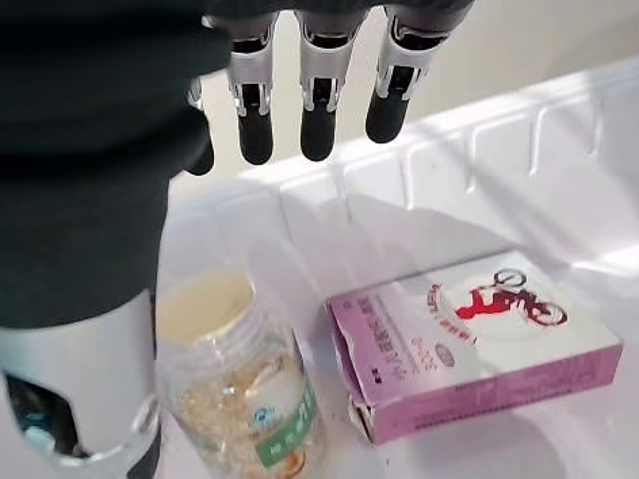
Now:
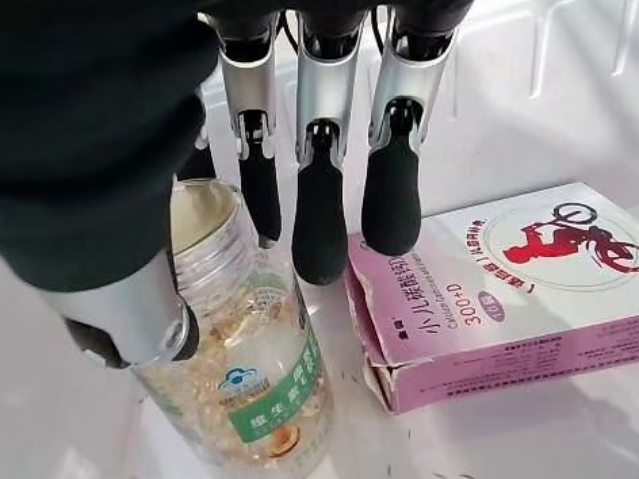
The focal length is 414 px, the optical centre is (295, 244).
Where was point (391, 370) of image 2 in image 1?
[370, 408]
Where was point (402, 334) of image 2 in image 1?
[378, 380]
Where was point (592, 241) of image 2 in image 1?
[521, 301]
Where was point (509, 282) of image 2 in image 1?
[458, 335]
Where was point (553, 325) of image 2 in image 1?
[490, 369]
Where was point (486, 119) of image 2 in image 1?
[437, 206]
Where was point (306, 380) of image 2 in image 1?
[308, 415]
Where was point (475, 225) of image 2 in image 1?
[434, 288]
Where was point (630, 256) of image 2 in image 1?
[549, 313]
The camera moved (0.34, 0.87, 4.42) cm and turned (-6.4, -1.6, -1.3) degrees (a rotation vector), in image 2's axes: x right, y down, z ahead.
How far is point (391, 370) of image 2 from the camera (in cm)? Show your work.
Same point in image 1: (370, 408)
Lens distortion: small
Corrected for the turn = (370, 408) rotated by (6.4, 1.6, 1.3) degrees = (376, 359)
Parallax in x = 376 − 391 = -15 px
Pixels from centre = 376 − 295 = 81 px
Depth = (focal length × move right − pixels from centre × move ahead) / parallax = (414 × 0.34 − 81 × 4.42) / (-15) = (140.76 − 358.02) / (-15) = -217.26 / (-15) = 14.5 cm
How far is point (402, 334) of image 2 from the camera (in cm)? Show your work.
Same point in image 1: (378, 380)
Lens distortion: small
Corrected for the turn = (378, 380) rotated by (6.4, 1.6, 1.3) degrees = (385, 333)
Parallax in x = 385 − 402 = -17 px
Pixels from centre = 385 − 295 = 90 px
Depth = (focal length × move right − pixels from centre × move ahead) / parallax = (414 × 0.34 − 90 × 4.42) / (-17) = (140.76 − 397.8) / (-17) = -257.04 / (-17) = 15.1 cm
